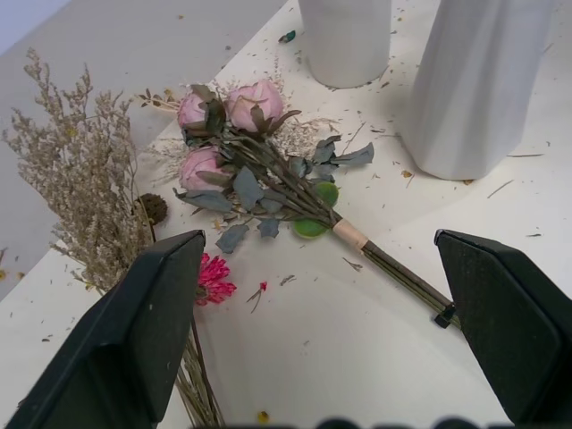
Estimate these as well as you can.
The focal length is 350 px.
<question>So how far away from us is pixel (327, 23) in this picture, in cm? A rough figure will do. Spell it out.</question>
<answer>twenty-eight centimetres</answer>
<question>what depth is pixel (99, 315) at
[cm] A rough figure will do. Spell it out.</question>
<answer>six centimetres</answer>
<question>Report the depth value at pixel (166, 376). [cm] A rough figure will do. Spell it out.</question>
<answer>seven centimetres</answer>
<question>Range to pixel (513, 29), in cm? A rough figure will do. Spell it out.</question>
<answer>seventeen centimetres</answer>
